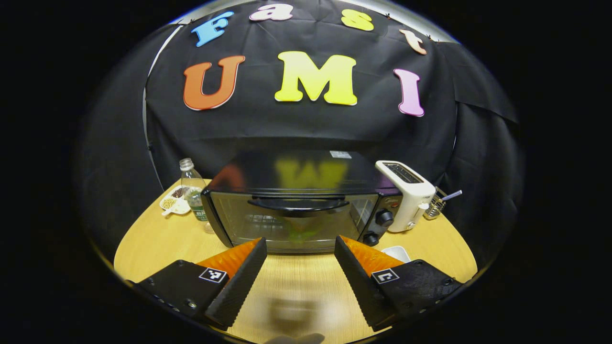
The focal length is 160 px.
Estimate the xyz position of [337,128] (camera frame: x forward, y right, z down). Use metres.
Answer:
(0.594, 0.136, -0.221)

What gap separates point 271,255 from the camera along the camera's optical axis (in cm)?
29.0

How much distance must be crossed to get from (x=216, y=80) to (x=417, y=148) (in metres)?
1.038

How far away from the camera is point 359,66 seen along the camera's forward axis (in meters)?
0.478

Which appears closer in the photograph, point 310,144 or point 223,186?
point 223,186

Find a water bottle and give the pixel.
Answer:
[192, 184]

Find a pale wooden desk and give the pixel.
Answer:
(158, 239)

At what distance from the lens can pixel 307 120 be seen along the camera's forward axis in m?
0.573

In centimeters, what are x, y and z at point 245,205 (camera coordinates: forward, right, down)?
(20.9, -8.8, 5.0)

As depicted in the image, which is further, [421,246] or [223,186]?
[421,246]

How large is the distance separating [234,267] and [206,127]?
659mm

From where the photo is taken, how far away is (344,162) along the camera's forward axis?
1.030ft

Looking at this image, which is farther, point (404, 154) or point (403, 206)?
point (404, 154)

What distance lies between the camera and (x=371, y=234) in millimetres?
259

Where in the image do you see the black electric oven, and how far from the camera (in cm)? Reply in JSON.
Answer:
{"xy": [296, 208], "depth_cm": 19.2}

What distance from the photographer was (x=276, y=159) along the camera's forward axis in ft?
1.033

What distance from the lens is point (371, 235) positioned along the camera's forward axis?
260 millimetres

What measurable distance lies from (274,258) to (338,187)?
0.229m

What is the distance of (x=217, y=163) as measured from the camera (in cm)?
60.5

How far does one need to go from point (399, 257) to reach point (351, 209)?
0.674ft

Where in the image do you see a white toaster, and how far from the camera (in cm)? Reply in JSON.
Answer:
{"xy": [416, 198], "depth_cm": 27.8}

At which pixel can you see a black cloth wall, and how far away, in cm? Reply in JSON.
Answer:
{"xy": [296, 124], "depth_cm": 57.7}
